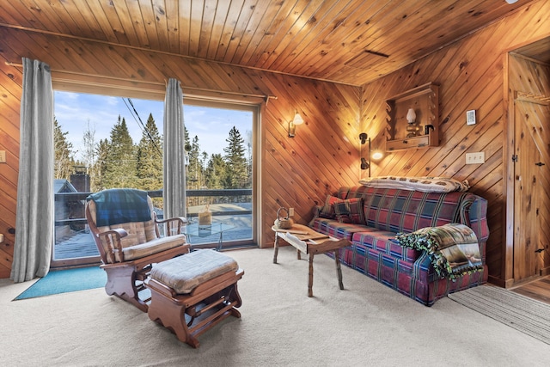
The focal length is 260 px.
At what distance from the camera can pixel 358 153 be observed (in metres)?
4.58

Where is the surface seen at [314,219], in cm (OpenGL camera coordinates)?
(61, -56, -403)

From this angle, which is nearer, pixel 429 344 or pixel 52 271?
pixel 429 344

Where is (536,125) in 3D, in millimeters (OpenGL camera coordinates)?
(2819, 629, -2785)

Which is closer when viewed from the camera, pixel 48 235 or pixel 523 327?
pixel 523 327

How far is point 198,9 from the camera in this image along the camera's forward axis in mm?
2514

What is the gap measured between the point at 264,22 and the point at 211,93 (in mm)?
1238

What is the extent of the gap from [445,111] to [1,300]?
5028 mm

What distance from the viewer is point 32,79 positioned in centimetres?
279

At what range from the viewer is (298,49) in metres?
3.28

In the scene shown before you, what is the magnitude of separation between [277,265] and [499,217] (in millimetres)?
2427

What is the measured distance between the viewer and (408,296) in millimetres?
2361

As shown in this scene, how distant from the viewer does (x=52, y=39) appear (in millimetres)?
2928

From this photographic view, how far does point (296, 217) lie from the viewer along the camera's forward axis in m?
4.12

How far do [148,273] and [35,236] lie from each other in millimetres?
1434

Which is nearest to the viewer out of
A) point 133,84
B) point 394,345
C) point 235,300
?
point 394,345

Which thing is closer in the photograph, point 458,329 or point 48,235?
point 458,329

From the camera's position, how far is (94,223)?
2322 mm

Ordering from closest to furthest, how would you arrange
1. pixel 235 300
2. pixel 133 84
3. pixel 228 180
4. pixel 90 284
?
pixel 235 300 → pixel 90 284 → pixel 133 84 → pixel 228 180

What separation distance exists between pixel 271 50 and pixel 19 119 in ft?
9.77

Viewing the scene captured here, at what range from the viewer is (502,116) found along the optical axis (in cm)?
261

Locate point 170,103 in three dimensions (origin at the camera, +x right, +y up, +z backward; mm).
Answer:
(-1340, 1026, -3318)

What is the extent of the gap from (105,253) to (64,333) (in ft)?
2.00
